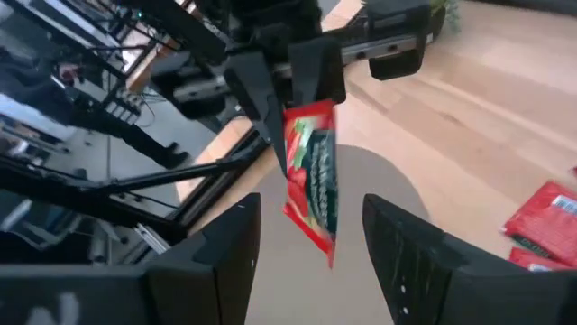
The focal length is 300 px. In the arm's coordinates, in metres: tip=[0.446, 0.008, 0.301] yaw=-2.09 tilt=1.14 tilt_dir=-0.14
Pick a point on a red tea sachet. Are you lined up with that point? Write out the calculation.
Red tea sachet: pixel (312, 181)
Where the gripper would land if lowered straight down: (483, 321)
Error right in the image ≈ -0.007 m
Error up in the image ≈ 0.022 m
Image right, in the arm's axes = (cos(yaw), sin(yaw)) = (cos(-2.09), sin(-2.09)) = (-0.496, -0.868)
Image up, in the arm's axes = (-sin(yaw), cos(yaw)) = (0.868, -0.496)
Move = error right × image right + error up × image up = -0.007 × (-0.496, -0.868) + 0.022 × (0.868, -0.496) = (0.023, -0.005) m
Goal = tip + move = (0.446, 0.008) + (0.023, -0.005) = (0.469, 0.003) m
Length of the move = √(0.023² + (-0.005)²) = 0.024 m
Lined up (within 0.02 m)? 0.024 ≥ 0.02, so no
